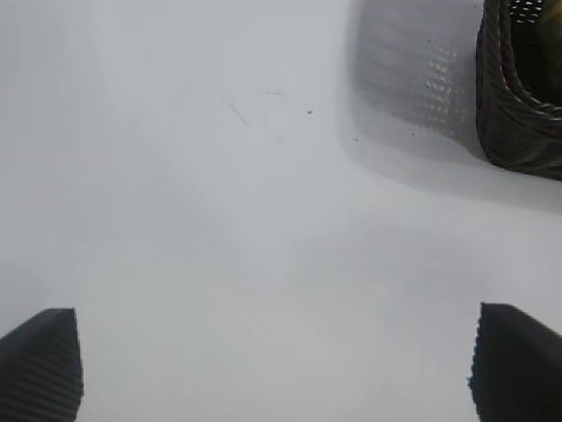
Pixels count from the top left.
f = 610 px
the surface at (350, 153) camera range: 0.442 meters
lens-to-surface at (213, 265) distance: 0.390 meters
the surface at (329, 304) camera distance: 0.384 meters
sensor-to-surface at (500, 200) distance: 0.433 meters
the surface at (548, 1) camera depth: 0.493 meters
